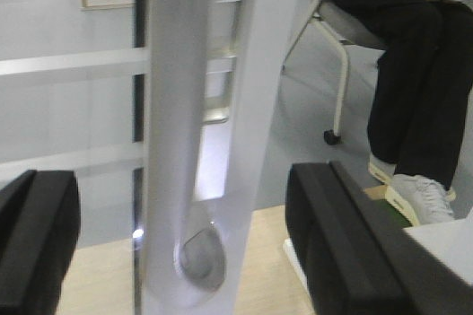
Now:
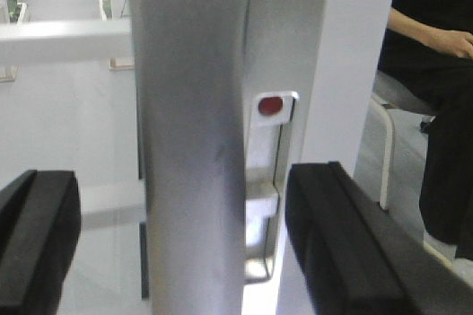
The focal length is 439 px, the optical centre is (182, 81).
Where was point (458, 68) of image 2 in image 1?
[409, 5]
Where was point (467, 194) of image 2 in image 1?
[409, 119]
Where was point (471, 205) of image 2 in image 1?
[412, 128]
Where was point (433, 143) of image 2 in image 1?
[382, 74]
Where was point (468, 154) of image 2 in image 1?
[412, 84]
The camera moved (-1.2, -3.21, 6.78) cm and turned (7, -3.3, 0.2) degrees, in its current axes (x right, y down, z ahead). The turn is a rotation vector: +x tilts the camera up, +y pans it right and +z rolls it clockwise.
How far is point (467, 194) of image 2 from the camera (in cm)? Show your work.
In image 1: (409, 119)
Lens distortion: small
Without the rotation = (409, 119) rotated by (-7, 3.3, -0.2) degrees = (447, 175)
Shift in x = 447 - 467 = -20 px
Pixels from centre = 447 - 182 = 265 px
Depth = (focal length * move right - pixels from centre * move ahead) / shift = (439 * (-1.2) - 265 * 6.78) / (-20) = (-526.8 - 1796.7) / (-20) = -2323.5 / (-20) = 116.2 cm
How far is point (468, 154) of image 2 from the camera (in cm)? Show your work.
In image 1: (412, 84)
Lens distortion: small
Without the rotation = (412, 84) rotated by (-7, 3.3, -0.2) degrees = (448, 138)
Shift in x = 448 - 468 = -20 px
Pixels from centre = 448 - 182 = 266 px
Depth = (focal length * move right - pixels from centre * move ahead) / shift = (439 * (-1.2) - 266 * 6.78) / (-20) = (-526.8 - 1803.48) / (-20) = -2330.28 / (-20) = 116.5 cm
